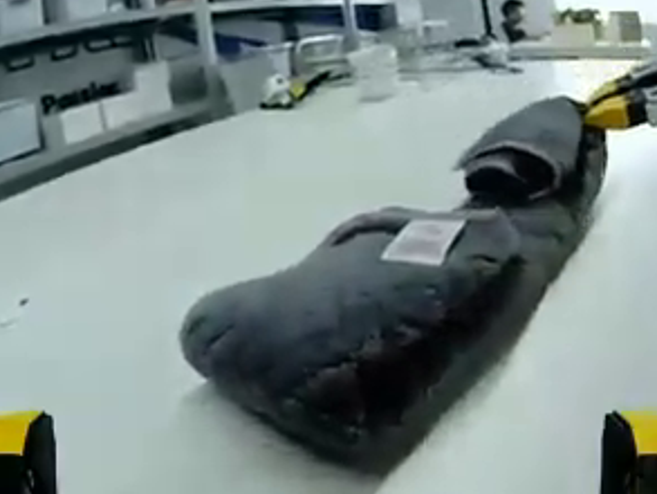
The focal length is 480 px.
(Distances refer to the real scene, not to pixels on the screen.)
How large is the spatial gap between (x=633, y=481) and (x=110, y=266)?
42.3cm

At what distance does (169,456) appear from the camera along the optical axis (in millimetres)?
188

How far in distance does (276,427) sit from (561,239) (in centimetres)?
21.1

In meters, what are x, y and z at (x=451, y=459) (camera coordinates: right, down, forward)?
(0.048, 0.083, 0.168)

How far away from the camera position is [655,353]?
0.617 ft

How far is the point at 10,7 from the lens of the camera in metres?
1.591

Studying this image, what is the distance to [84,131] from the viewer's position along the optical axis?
200.1 centimetres

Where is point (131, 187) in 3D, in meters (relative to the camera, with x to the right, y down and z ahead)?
(-0.304, -0.088, 0.684)

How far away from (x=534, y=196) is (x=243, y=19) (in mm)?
3652

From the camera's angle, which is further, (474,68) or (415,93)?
(474,68)

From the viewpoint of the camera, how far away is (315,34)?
399.9 centimetres

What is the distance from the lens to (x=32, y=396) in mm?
233

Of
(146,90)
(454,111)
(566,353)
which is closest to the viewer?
(566,353)

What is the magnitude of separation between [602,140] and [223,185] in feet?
1.473

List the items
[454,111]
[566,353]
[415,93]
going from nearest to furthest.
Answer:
[566,353]
[454,111]
[415,93]

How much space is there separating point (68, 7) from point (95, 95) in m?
0.778

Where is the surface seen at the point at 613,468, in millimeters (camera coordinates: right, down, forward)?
(64, 51, 86)

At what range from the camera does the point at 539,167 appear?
1.049 feet

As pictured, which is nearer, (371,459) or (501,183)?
(371,459)

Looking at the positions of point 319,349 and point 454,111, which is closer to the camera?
point 319,349

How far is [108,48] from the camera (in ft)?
8.279

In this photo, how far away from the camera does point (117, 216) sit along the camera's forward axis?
0.551 meters

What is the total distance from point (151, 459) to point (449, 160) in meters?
0.466
